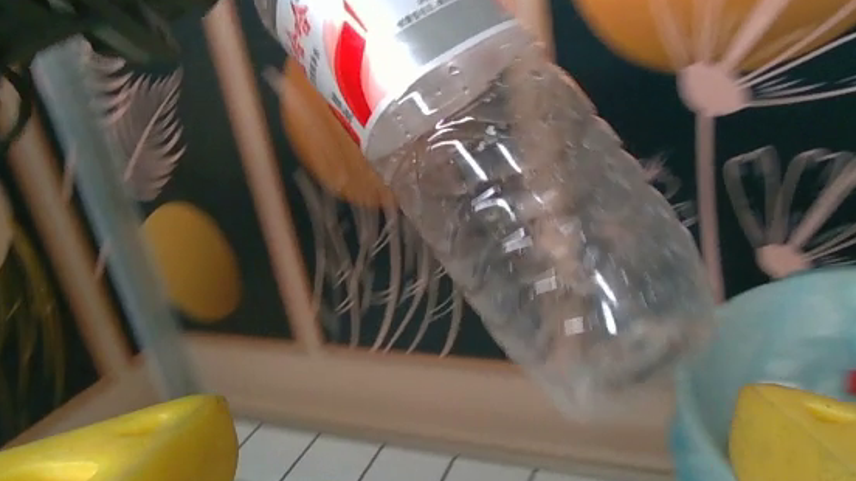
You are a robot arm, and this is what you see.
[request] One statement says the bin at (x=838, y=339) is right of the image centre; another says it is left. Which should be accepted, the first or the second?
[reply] The first
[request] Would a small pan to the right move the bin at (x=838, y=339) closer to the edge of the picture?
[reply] No
